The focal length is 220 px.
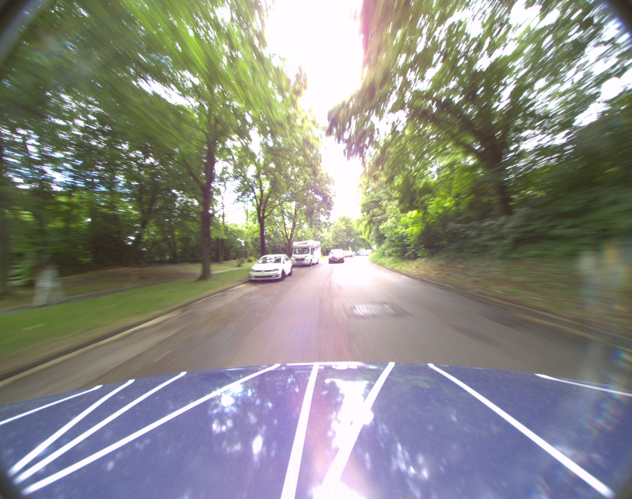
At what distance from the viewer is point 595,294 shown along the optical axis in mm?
4655

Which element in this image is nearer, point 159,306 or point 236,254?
point 159,306

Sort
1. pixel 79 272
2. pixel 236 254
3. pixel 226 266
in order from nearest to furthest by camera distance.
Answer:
pixel 79 272
pixel 226 266
pixel 236 254

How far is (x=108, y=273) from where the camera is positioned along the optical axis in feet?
54.6

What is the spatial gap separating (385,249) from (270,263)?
10.9m

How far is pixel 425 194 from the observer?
41.2 ft

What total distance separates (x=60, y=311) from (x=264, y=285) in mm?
7142

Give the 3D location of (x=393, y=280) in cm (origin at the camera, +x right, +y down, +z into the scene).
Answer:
(399, 149, 1161)

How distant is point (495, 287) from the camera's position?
679 centimetres

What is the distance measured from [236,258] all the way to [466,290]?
32197mm

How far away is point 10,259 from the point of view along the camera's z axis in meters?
9.51

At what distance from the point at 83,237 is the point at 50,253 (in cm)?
765

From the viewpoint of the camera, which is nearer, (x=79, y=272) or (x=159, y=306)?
(x=159, y=306)

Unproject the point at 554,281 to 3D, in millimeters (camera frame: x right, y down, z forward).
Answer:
(6080, 745, 5679)

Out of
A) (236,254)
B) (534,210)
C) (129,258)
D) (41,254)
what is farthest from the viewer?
(236,254)

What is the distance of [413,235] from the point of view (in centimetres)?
1624

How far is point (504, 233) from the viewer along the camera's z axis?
8.85m

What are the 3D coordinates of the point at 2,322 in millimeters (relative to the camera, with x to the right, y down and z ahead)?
(-8595, 1939, 6063)

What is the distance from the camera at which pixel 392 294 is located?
8.19 meters

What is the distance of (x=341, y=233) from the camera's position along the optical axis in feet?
204

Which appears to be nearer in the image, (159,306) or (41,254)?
(159,306)

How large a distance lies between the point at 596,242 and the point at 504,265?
7.82ft

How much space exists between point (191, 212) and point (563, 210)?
24.2 meters
